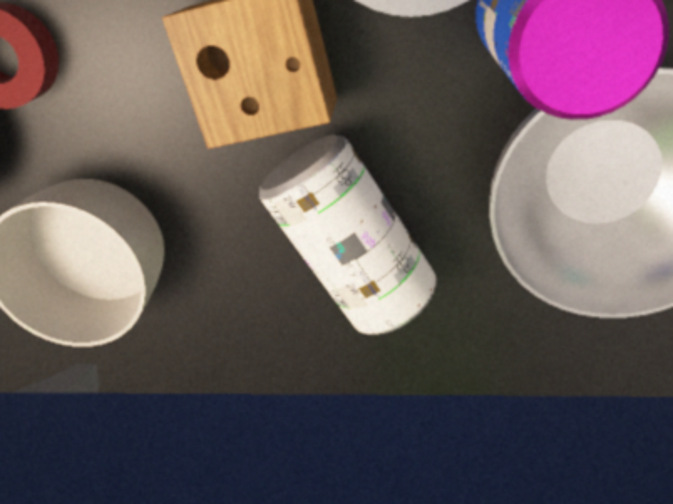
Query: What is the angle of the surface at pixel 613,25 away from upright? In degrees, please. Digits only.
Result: 90
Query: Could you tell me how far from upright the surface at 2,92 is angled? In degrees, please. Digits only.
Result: 88
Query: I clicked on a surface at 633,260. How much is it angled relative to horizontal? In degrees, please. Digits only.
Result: 39
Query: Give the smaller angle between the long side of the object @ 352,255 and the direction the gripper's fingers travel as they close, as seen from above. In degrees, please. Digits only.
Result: 57
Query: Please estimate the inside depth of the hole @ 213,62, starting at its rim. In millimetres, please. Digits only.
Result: 23
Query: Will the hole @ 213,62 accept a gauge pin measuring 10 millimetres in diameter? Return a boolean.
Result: True
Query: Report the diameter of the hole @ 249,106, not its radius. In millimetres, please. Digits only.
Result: 11
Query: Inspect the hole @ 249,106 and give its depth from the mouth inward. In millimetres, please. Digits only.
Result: 10
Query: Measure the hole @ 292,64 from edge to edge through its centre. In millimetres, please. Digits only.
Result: 9
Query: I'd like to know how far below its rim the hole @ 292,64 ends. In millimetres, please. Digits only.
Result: 8
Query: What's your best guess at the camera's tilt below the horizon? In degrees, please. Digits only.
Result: 60
